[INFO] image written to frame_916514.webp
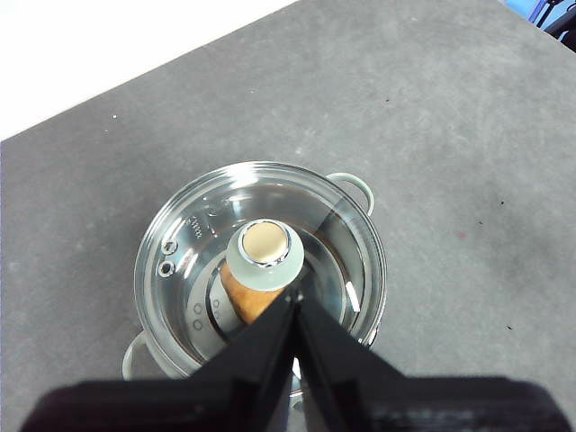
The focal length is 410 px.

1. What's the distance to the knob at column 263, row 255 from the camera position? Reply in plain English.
The knob at column 263, row 255 is at a depth of 34.7 centimeters.
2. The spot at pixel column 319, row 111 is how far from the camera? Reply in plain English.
The spot at pixel column 319, row 111 appears at a camera distance of 67.4 centimeters.
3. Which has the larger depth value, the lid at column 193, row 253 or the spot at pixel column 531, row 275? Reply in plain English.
Between the lid at column 193, row 253 and the spot at pixel column 531, row 275, the object deeper in the scene is the spot at pixel column 531, row 275.
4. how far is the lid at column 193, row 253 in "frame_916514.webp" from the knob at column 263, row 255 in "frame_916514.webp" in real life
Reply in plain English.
distance from the knob at column 263, row 255 in "frame_916514.webp" to the lid at column 193, row 253 in "frame_916514.webp" is roughly 13.9 centimeters
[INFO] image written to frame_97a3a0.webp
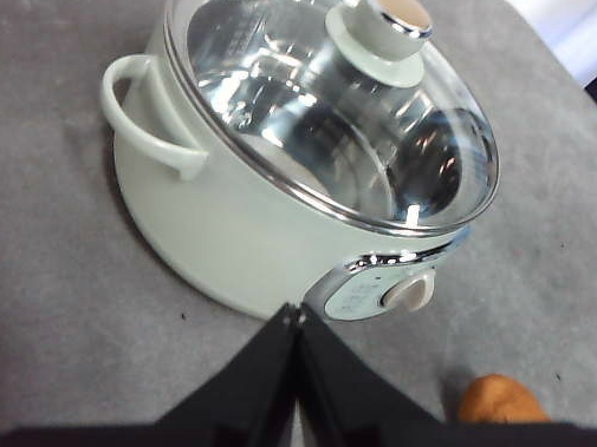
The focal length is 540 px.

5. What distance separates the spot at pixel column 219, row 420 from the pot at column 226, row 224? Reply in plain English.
The distance of the spot at pixel column 219, row 420 from the pot at column 226, row 224 is about 22.0 centimeters.
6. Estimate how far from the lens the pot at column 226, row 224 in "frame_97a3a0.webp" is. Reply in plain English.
The z-distance from the camera to the pot at column 226, row 224 in "frame_97a3a0.webp" is 29.6 centimeters.
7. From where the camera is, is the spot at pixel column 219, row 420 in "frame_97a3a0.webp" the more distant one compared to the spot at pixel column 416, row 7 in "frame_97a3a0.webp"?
No.
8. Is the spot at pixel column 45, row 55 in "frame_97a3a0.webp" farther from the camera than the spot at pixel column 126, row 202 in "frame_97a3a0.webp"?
Yes.
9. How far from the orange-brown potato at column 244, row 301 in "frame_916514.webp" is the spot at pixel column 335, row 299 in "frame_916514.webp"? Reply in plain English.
Measured point to point, the spot at pixel column 335, row 299 in "frame_916514.webp" and the orange-brown potato at column 244, row 301 in "frame_916514.webp" are 12.1 centimeters apart.
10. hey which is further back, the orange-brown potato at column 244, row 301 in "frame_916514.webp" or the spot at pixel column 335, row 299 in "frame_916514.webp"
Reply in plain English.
Of the orange-brown potato at column 244, row 301 in "frame_916514.webp" and the spot at pixel column 335, row 299 in "frame_916514.webp", the one farther from the camera is the spot at pixel column 335, row 299 in "frame_916514.webp".
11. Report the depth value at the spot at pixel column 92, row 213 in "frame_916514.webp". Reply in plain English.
Along the camera's viewing axis, the spot at pixel column 92, row 213 in "frame_916514.webp" is 57.4 centimeters out.
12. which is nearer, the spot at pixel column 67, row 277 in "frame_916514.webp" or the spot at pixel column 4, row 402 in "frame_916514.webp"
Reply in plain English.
Out of the spot at pixel column 67, row 277 in "frame_916514.webp" and the spot at pixel column 4, row 402 in "frame_916514.webp", closest to the camera is the spot at pixel column 4, row 402 in "frame_916514.webp".
